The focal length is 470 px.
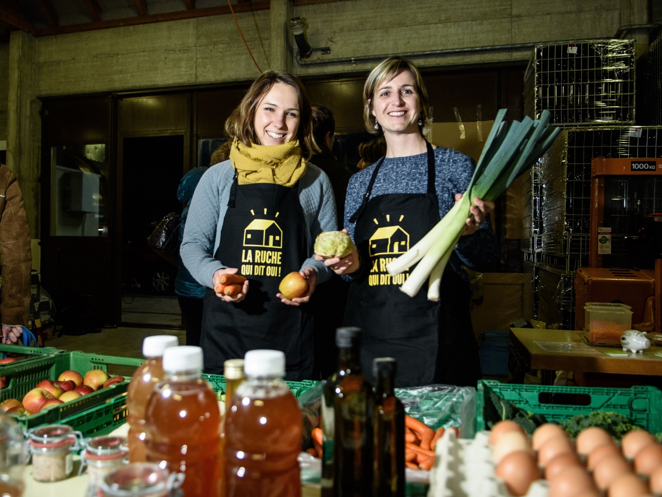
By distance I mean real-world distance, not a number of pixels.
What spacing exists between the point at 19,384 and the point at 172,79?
19.0 ft

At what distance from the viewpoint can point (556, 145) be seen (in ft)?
15.6

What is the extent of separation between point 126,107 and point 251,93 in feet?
19.0

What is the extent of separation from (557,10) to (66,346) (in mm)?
7009

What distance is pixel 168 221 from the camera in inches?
122

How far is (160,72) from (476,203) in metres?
6.34

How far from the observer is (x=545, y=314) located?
4822 mm

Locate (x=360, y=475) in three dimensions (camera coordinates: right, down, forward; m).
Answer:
(0.04, 0.35, 0.72)

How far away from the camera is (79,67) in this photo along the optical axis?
7.00m

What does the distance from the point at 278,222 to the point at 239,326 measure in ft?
1.43

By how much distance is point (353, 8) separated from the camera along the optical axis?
234 inches

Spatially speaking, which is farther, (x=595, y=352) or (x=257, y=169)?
(x=595, y=352)

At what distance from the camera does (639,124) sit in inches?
203

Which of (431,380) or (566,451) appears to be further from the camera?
(431,380)

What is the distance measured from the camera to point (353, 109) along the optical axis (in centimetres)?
606

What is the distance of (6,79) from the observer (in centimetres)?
744

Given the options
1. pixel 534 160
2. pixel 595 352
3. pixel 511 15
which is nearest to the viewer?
pixel 534 160

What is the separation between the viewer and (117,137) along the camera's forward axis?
22.6ft

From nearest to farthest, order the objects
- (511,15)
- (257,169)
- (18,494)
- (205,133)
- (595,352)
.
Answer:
(18,494) → (257,169) → (595,352) → (511,15) → (205,133)

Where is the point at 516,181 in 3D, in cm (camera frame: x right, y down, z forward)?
(217, -79, 555)

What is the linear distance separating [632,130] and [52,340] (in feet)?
23.1

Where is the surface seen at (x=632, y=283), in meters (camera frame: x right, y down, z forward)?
(2.13, 0.25, 3.36)

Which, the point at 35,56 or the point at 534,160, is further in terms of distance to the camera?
the point at 35,56
